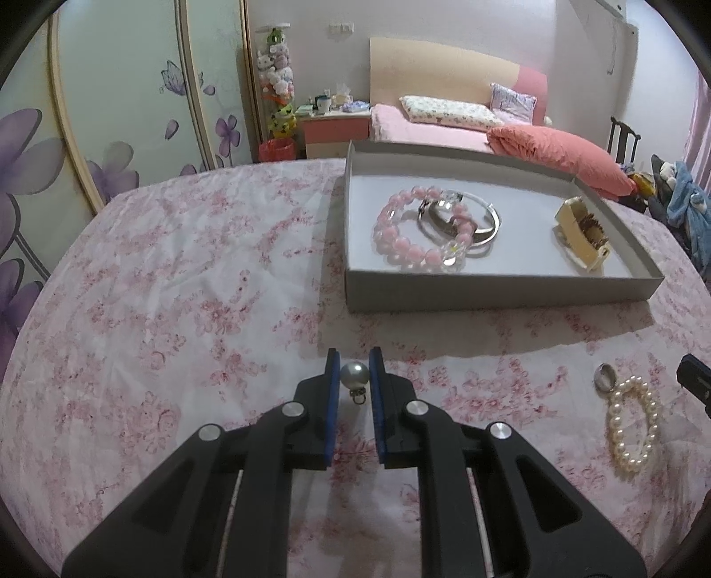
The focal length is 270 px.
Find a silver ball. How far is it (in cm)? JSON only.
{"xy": [354, 374], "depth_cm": 11.3}
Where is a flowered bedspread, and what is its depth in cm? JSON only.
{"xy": [193, 303], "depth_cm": 16.6}
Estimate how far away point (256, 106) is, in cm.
161.0
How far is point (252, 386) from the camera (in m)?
0.130
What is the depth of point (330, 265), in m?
0.189
